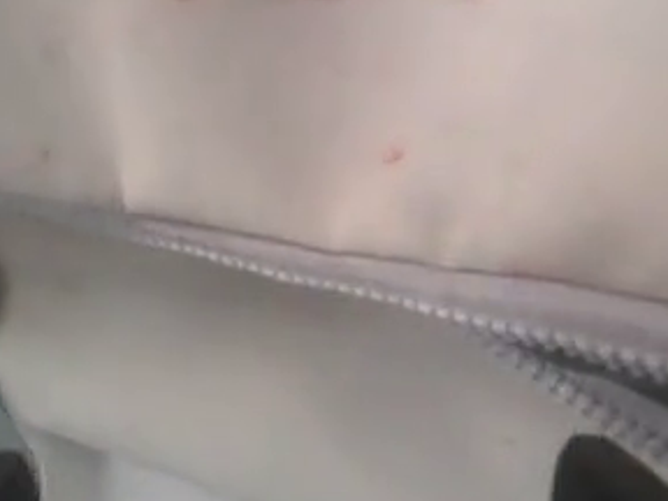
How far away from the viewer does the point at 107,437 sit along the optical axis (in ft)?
0.865

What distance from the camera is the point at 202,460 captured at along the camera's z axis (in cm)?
25.1

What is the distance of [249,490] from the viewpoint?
0.817 feet

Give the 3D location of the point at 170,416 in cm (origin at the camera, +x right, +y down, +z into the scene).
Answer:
(-3.7, 3.7, 25.3)

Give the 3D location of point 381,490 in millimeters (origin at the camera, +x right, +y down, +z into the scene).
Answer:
(10, 49, 235)

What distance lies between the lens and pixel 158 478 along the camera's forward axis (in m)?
0.269

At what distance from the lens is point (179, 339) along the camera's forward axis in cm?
24.7

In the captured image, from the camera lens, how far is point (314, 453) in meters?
0.239

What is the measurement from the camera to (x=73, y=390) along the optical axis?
264 millimetres

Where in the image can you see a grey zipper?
[337,279]

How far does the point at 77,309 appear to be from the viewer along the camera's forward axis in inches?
10.19
